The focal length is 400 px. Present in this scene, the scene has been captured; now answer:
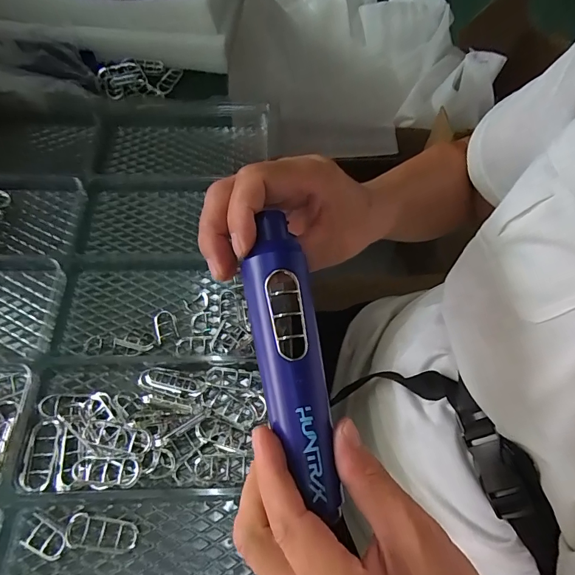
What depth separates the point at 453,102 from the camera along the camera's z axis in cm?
103.7

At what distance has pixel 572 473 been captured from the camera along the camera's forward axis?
0.24m

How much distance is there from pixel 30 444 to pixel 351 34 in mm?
1178

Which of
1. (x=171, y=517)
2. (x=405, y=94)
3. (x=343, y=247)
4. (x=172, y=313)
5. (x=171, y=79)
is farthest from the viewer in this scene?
(x=405, y=94)

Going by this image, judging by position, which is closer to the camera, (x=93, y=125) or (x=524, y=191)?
(x=524, y=191)

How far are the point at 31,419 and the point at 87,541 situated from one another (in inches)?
4.25

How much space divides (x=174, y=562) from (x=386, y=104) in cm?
106.6

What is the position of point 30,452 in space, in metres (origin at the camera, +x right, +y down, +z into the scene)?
(-0.204, 0.131, 0.321)

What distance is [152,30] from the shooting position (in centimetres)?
53.1

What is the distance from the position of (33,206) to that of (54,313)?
14.0 cm

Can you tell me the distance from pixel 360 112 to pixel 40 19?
71.6 cm

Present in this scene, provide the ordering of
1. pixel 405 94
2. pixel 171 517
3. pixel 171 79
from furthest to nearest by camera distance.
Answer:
1. pixel 405 94
2. pixel 171 79
3. pixel 171 517

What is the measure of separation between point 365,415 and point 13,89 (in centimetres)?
55.2

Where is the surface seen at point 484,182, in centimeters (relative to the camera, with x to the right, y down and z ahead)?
(19.7, -10.5, 40.4)

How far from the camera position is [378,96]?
1.04 m

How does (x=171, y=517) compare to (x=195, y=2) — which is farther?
(x=195, y=2)

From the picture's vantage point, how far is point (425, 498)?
332 mm

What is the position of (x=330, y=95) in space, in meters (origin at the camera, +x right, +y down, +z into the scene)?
(0.108, -0.478, 1.004)

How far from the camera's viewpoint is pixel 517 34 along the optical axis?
4.692 ft

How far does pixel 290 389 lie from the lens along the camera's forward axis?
215mm

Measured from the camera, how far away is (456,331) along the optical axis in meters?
0.32

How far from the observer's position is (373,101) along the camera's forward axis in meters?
1.04

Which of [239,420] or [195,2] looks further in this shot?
[195,2]
